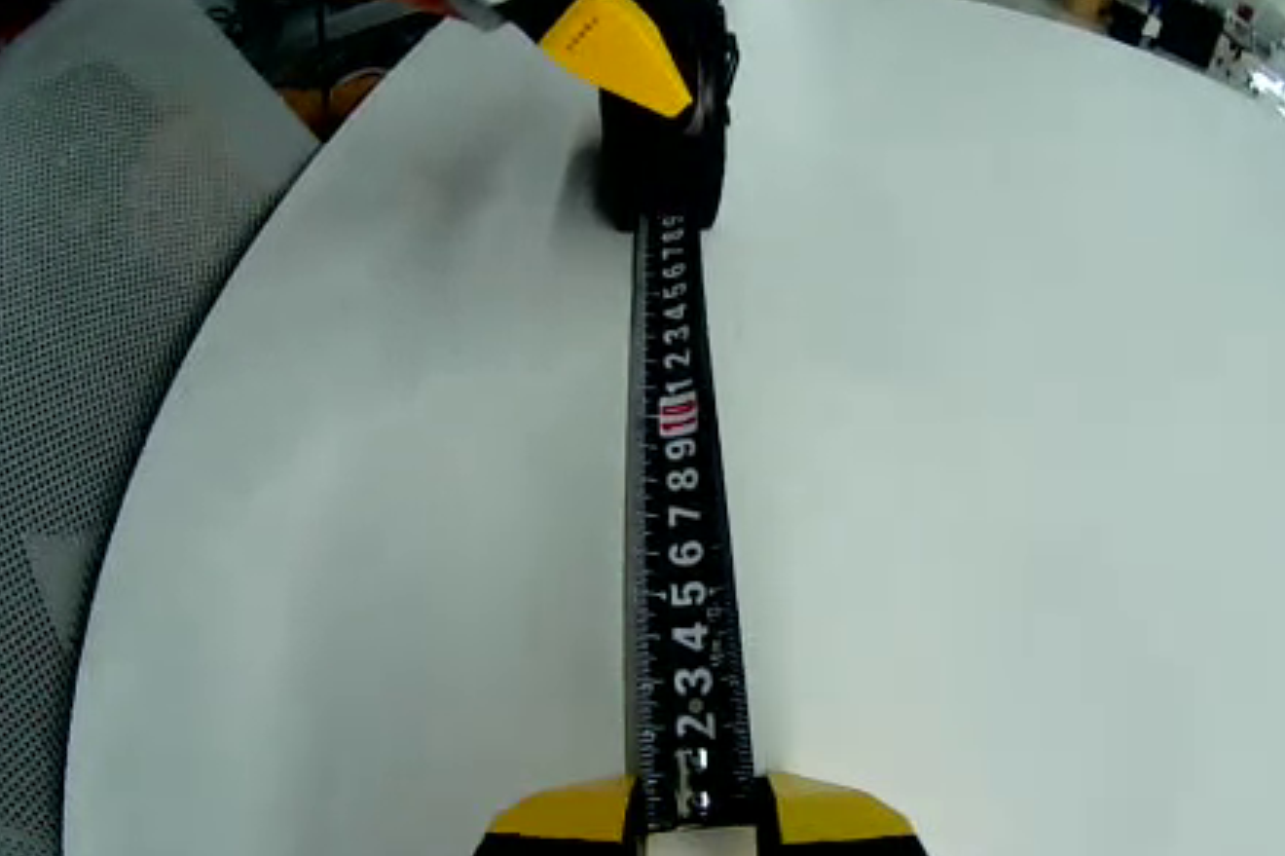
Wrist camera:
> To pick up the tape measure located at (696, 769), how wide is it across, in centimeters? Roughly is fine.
2 centimeters
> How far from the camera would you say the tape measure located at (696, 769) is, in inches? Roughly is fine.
4 inches
